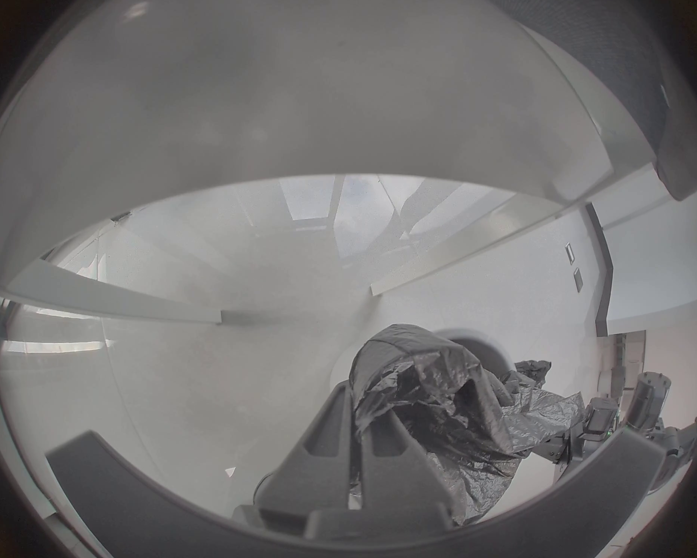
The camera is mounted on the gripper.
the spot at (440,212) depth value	20 inches
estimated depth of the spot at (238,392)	12 inches
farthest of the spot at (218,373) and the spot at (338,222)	the spot at (338,222)
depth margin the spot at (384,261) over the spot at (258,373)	4 inches
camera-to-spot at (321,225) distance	16 inches
